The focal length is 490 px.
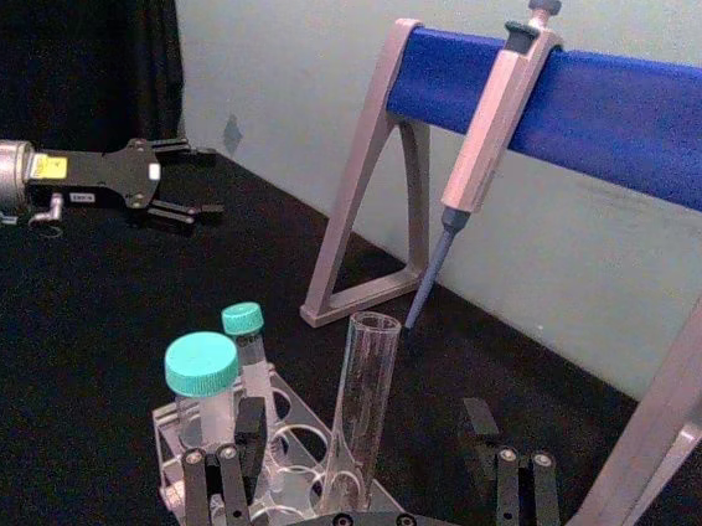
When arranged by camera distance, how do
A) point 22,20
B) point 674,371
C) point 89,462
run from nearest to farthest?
point 674,371 < point 89,462 < point 22,20

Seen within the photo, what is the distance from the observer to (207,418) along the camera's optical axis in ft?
0.780

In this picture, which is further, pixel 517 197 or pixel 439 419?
pixel 517 197

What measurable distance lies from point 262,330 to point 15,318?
0.736 feet

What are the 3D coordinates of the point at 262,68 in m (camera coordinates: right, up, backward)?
(-0.135, 0.296, -0.736)

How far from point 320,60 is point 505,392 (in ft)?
1.531

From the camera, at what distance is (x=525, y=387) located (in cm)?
42.6

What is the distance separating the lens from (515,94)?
0.984 ft

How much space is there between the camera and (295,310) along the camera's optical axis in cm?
49.4

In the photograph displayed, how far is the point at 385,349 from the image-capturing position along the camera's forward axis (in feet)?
0.546

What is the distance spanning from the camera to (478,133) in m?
0.310

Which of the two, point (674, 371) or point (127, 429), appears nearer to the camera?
point (674, 371)

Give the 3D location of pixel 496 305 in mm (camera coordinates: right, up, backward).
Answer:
(155, -46, -523)

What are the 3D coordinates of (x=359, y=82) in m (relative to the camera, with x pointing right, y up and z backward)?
(0.010, 0.221, -0.596)

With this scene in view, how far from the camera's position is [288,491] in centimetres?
26.1

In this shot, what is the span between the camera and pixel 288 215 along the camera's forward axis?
69.5 centimetres

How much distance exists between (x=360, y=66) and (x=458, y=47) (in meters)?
0.254

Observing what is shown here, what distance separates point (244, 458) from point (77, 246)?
1.691 ft

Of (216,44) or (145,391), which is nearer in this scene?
(145,391)

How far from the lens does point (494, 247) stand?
50.8 cm

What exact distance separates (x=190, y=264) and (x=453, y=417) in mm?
331

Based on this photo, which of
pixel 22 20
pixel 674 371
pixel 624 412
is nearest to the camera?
pixel 674 371

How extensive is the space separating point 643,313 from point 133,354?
433 millimetres
